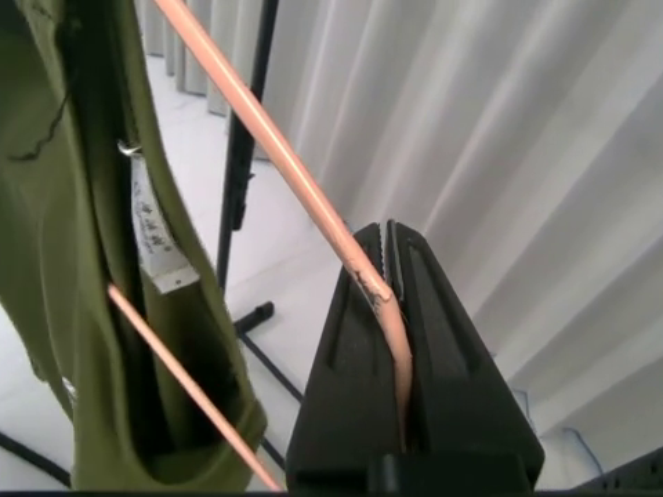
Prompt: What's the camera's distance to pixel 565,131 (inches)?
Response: Around 38.8 in.

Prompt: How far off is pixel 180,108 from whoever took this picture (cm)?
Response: Around 187.2 cm.

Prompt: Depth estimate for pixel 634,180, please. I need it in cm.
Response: Around 91.4 cm.

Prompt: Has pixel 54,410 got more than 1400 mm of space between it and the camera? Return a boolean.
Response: False

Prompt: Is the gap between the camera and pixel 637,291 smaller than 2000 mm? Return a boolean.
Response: True

